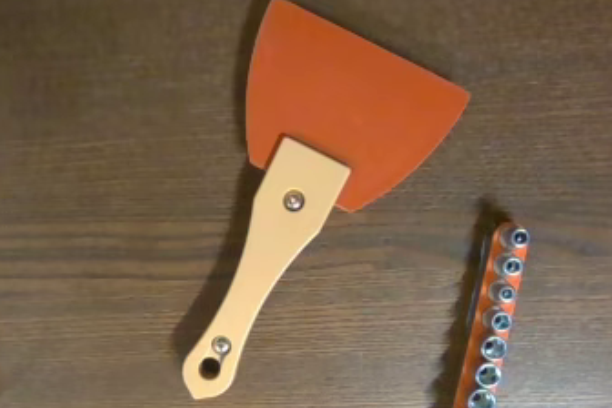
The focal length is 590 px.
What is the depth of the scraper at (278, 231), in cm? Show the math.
True span: about 18.3 cm
Edges: (196, 398), (372, 44)
Span in pixels = sqrt((372 - 196)^2 + (398 - 44)^2) = 395 px
Distance from the camera = focal length * true span / span in pixels = 590 * 18.3 / 395 = 27.3 cm
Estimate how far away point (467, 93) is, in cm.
26.3
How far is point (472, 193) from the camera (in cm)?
28.1
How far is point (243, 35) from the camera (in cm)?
28.0
